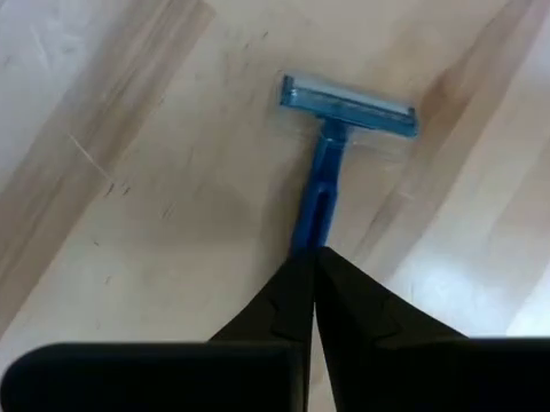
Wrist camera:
Need to know the nearer one: the spot at (10,70) or the spot at (391,115). Reply in plain English.
Checking the spot at (10,70) against the spot at (391,115), the one with less depth is the spot at (10,70).
Need to know the nearer one: the blue razor at (323,182) or the spot at (501,288). Reply in plain English.
Checking the blue razor at (323,182) against the spot at (501,288), the one with less depth is the blue razor at (323,182).
i need the depth for the spot at (235,103)
(in inches) Roughly is fine. Reply in plain English.
The distance between the lens and the spot at (235,103) is 4 inches.
In this photo, does the spot at (296,125) lie less than 3 inches from the point the shot was taken from? Write 1 for yes and 0 for no.
0
Is it more than 10 inches from the camera to the spot at (402,62)? Write 1 for yes and 0 for no.
0
